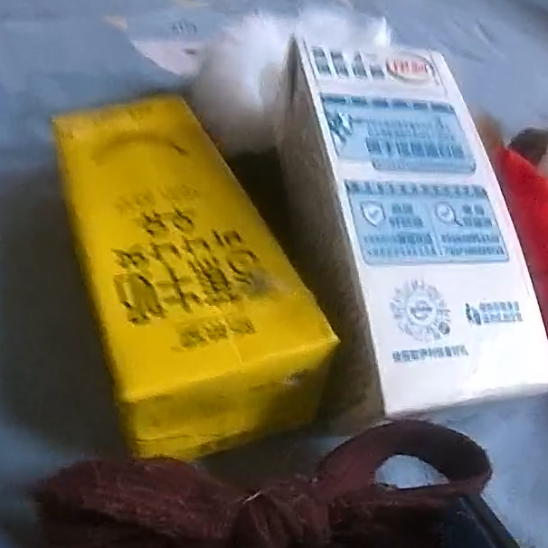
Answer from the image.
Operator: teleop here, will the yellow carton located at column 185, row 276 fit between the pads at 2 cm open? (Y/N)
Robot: N
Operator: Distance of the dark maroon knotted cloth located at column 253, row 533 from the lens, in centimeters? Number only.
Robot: 10.6
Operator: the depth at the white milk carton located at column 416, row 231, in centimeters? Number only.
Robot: 12.7
